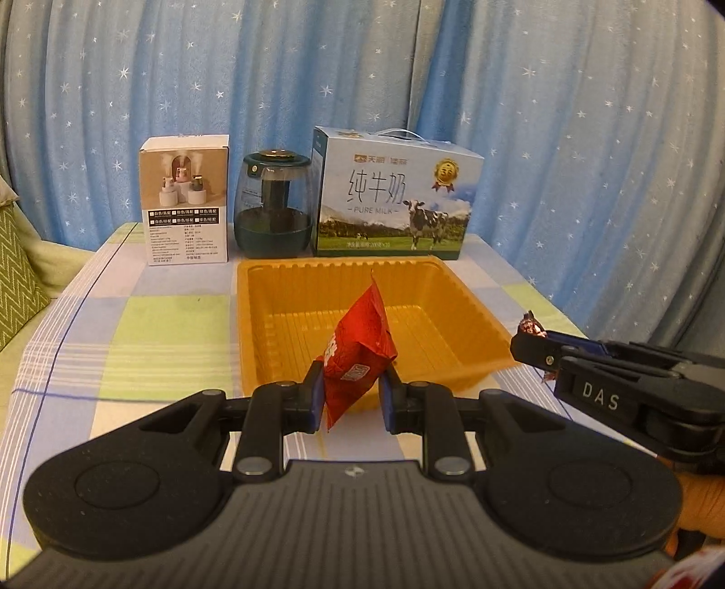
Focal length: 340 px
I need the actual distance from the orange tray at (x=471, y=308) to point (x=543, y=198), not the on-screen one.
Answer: 0.57 m
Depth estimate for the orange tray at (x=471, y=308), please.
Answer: 0.38 m
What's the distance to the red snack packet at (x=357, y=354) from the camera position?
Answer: 0.13 m
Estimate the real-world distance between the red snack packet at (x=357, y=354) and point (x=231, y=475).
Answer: 0.08 m
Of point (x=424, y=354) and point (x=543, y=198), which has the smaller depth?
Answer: point (x=424, y=354)
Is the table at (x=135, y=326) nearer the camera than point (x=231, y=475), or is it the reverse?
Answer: point (x=231, y=475)
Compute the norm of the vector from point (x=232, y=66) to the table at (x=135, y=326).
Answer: 0.61 m
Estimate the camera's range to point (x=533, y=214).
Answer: 0.78 m
